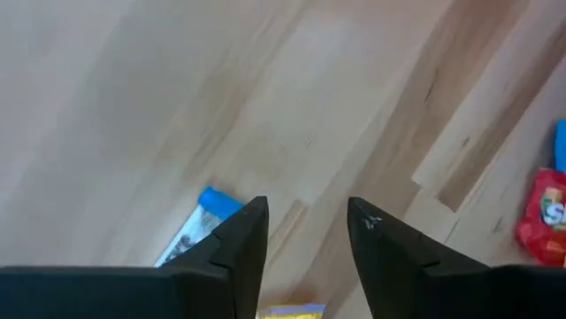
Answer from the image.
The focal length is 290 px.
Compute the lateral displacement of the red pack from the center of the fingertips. My estimate is 16.5 cm to the right.
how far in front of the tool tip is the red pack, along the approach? Close to 7.1 cm.
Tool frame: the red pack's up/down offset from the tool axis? Around 5.4 cm down, I think.
